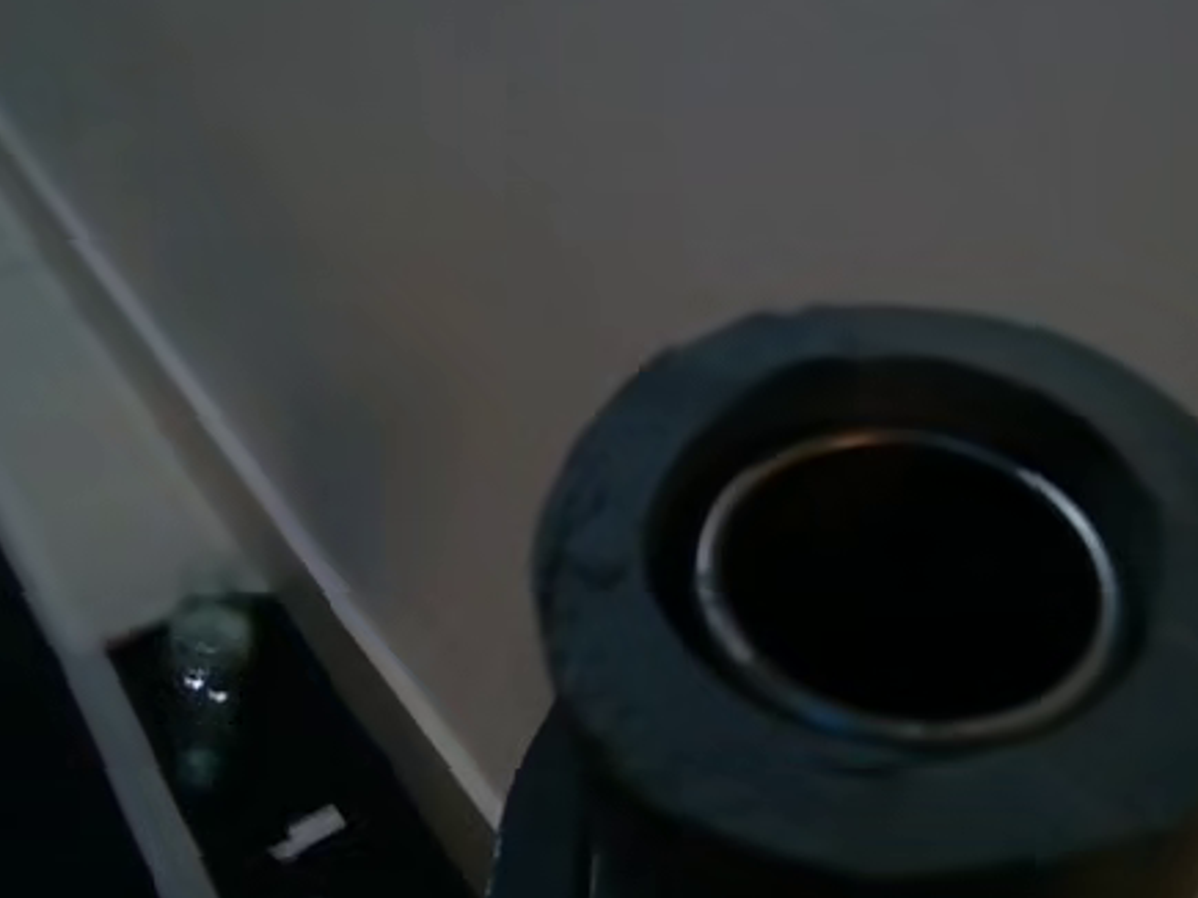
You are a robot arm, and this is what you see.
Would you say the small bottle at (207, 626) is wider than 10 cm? no
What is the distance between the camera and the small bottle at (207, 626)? approx. 86.9 cm
